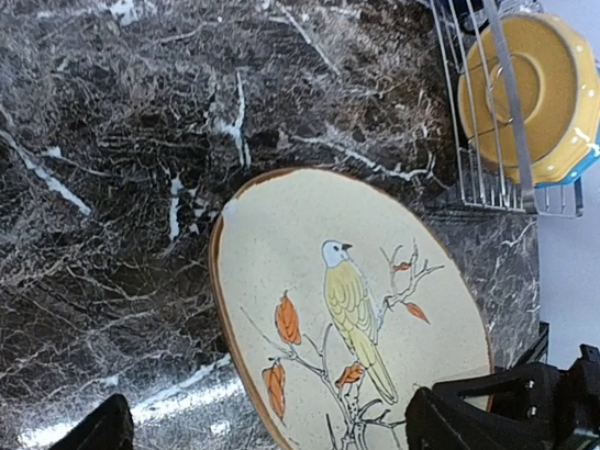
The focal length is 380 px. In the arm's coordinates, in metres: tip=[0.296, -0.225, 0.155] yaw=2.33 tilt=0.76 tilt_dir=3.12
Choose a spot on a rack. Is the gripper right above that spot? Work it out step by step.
Rack: pixel (491, 93)
Where the gripper would land: (137, 325)
Error right in the picture ≈ 0.340 m
Error up in the picture ≈ 0.206 m
Picture right, in the arm's axes = (cos(yaw), sin(yaw)) = (cos(2.33), sin(2.33)) = (-0.688, 0.725)
Picture up, in the arm's axes = (-sin(yaw), cos(yaw)) = (-0.725, -0.688)
Move = error right × picture right + error up × picture up = 0.340 × (-0.688, 0.725) + 0.206 × (-0.725, -0.688) = (-0.383, 0.105) m
Target = tip + move = (0.296, -0.225) + (-0.383, 0.105) = (-0.087, -0.120) m
Distance to move = √((-0.383)² + 0.105²) = 0.397 m
Lined up (within 0.02 m)? 0.397 ≥ 0.02, so no
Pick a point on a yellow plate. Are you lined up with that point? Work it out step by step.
Yellow plate: pixel (535, 88)
Where the gripper would land: (137, 325)
Error right in the picture ≈ 0.331 m
Error up in the picture ≈ 0.195 m
Picture right, in the arm's axes = (cos(yaw), sin(yaw)) = (cos(2.33), sin(2.33)) = (-0.688, 0.725)
Picture up, in the arm's axes = (-sin(yaw), cos(yaw)) = (-0.725, -0.688)
Move = error right × picture right + error up × picture up = 0.331 × (-0.688, 0.725) + 0.195 × (-0.725, -0.688) = (-0.369, 0.106) m
Target = tip + move = (0.296, -0.225) + (-0.369, 0.106) = (-0.073, -0.119) m
Distance to move = √((-0.369)² + 0.106²) = 0.384 m
Lined up (within 0.02 m)? 0.384 ≥ 0.02, so no
